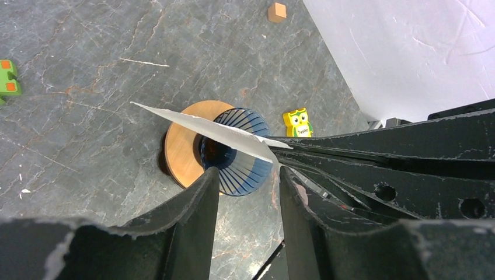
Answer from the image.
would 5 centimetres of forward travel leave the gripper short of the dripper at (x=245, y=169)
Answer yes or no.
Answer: Yes.
